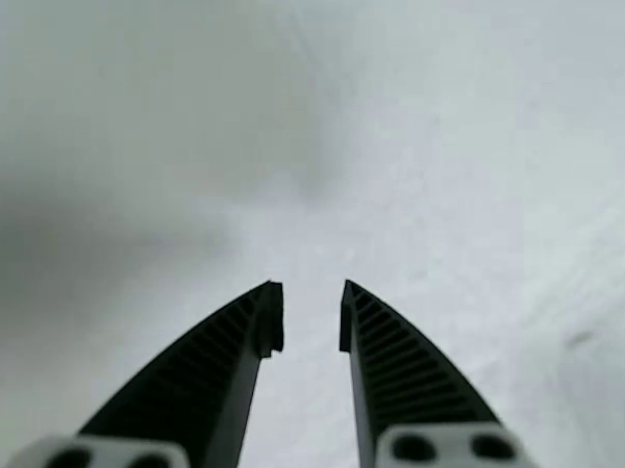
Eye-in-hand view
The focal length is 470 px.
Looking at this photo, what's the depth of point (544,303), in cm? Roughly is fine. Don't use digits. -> seventeen centimetres
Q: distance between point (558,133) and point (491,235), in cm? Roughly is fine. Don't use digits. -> four centimetres
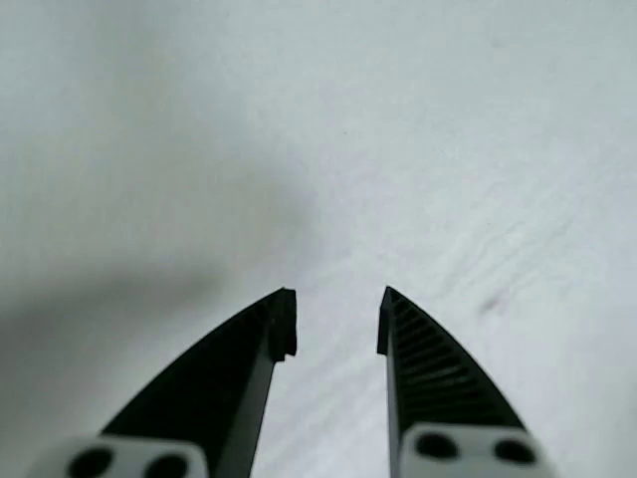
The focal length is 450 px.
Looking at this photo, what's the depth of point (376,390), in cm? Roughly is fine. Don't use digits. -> seventeen centimetres
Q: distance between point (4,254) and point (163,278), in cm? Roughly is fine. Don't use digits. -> five centimetres
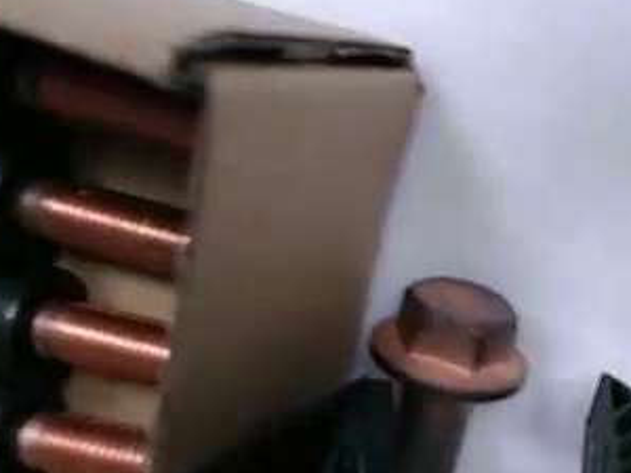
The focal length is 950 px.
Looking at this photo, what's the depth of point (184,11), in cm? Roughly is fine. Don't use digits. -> eleven centimetres
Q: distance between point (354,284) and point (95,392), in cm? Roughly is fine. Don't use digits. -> five centimetres
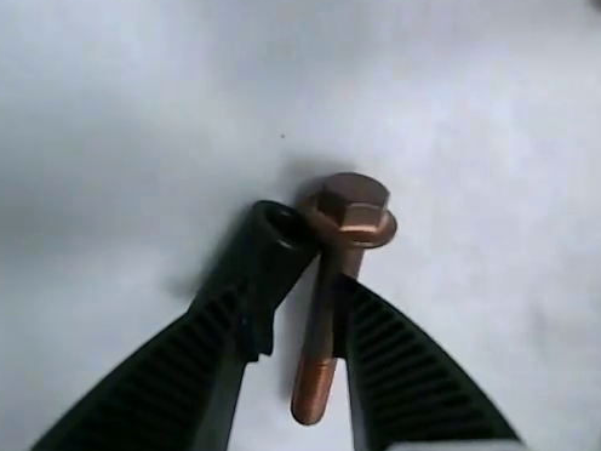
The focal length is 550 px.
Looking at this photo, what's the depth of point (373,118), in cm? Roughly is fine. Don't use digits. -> ten centimetres
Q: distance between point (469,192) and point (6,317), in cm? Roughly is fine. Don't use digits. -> eleven centimetres
